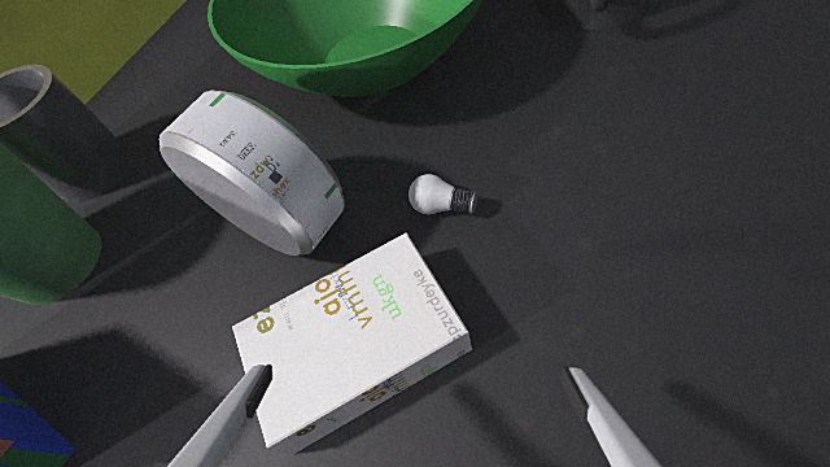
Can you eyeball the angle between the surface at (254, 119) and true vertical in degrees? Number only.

65

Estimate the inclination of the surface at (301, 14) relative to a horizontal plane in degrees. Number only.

46

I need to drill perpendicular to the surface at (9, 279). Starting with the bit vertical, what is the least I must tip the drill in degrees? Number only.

83

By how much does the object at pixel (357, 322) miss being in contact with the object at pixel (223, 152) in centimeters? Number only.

1.7

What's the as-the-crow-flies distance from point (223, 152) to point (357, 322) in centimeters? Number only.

8.7

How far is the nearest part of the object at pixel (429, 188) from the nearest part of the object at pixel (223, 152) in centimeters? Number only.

3.4

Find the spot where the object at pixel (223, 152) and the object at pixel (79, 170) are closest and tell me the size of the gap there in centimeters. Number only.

9.3

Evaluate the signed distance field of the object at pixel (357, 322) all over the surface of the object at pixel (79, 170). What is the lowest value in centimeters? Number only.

16.8

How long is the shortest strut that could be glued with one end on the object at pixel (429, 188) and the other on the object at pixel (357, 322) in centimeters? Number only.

2.2

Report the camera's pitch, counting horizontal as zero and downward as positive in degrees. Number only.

57

